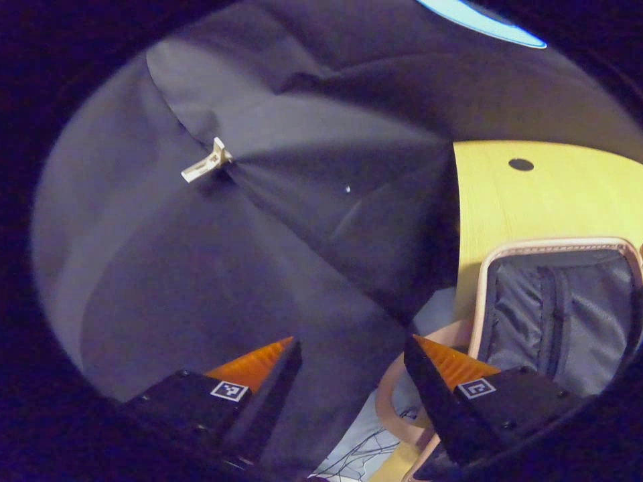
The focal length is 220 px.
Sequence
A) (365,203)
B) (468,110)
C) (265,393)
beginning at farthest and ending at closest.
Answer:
(365,203)
(468,110)
(265,393)

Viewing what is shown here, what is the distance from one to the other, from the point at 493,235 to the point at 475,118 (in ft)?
1.036

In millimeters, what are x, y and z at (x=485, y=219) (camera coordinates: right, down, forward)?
(238, -37, 246)

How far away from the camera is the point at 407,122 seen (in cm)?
36.8

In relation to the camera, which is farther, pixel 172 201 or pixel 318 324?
pixel 318 324

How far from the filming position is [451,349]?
0.098 metres

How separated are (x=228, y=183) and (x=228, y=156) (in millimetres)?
56

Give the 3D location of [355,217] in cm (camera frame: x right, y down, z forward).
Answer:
(8.1, -6.6, 51.1)

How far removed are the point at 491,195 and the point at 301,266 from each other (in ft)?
1.257

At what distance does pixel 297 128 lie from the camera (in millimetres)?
345

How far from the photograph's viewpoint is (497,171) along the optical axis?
0.914 feet

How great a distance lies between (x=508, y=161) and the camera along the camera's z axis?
27.4 cm

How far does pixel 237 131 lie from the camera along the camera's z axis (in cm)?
31.9

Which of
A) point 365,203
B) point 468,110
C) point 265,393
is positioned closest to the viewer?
point 265,393

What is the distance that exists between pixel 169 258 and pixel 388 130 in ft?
1.620

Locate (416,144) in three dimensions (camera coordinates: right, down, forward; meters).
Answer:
(0.210, -0.257, 0.413)

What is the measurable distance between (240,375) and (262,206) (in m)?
0.346

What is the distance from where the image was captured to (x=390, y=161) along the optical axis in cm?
44.4

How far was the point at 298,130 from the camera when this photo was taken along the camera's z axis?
34.9 cm

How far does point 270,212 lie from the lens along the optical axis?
1.303 ft

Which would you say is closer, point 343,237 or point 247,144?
point 247,144

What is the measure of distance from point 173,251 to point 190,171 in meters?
0.152

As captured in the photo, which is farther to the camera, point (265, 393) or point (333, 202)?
point (333, 202)
